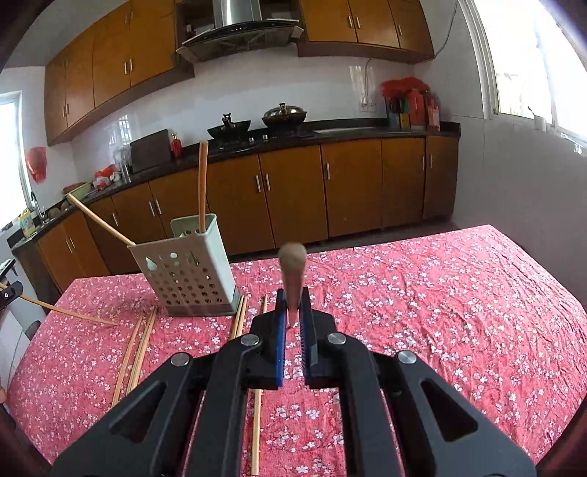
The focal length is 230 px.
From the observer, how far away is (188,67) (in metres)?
1.284

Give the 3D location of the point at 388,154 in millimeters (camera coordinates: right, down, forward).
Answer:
(647, -572, 1371)

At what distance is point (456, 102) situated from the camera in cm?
120.9

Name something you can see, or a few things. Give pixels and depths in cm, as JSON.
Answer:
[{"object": "perforated holder", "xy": [187, 271], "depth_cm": 28.5}, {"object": "red flowered bench", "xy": [458, 293], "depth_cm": 29.0}]

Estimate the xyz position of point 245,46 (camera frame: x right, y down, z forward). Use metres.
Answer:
(-0.368, -1.485, 1.256)

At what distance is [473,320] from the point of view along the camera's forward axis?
23.5 cm

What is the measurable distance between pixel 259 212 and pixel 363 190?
0.722m

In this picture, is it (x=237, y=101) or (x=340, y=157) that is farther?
(x=237, y=101)

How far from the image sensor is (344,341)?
0.236 feet

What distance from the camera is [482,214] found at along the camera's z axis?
128.4cm

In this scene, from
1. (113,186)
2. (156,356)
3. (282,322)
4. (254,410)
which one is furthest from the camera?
(113,186)

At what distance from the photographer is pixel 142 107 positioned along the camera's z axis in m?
1.464

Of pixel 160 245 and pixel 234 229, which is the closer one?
pixel 160 245

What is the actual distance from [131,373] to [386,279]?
1.433ft

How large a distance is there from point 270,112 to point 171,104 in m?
0.956

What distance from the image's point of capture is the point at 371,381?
5.2 cm

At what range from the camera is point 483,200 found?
1241 mm

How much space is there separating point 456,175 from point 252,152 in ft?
5.321
